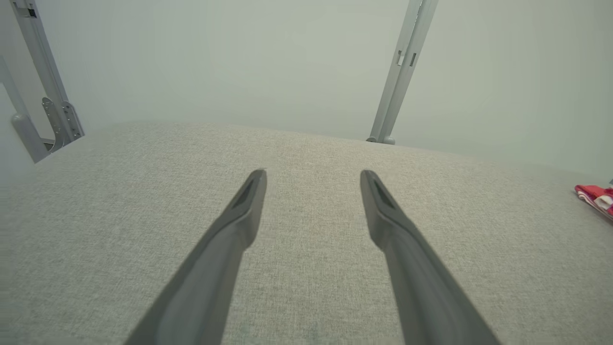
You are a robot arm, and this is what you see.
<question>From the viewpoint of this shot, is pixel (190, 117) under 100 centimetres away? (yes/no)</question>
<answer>yes</answer>
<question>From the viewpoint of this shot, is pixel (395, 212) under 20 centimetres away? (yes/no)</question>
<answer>yes</answer>
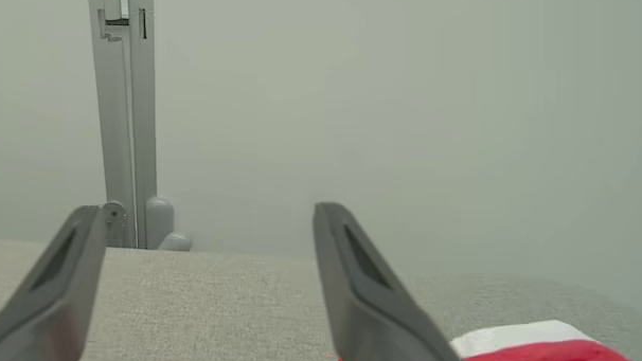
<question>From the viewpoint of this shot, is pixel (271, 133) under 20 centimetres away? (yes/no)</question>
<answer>no</answer>
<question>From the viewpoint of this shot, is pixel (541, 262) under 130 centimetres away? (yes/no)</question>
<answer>yes</answer>
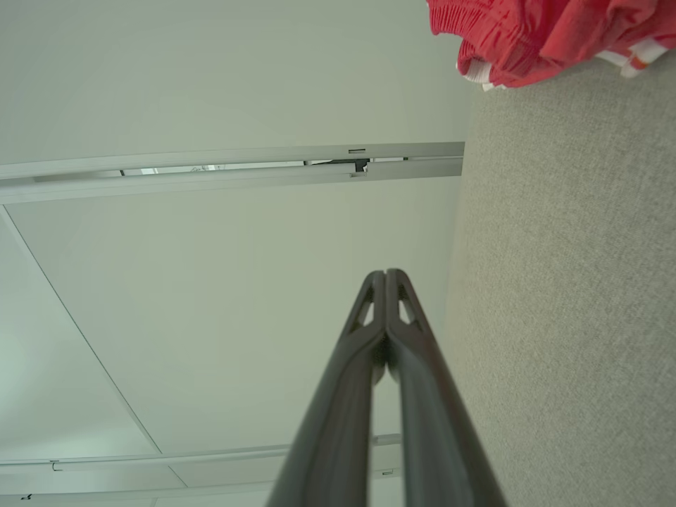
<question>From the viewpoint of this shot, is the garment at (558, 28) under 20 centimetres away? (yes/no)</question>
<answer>yes</answer>
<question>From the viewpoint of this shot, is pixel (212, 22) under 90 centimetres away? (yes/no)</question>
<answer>yes</answer>
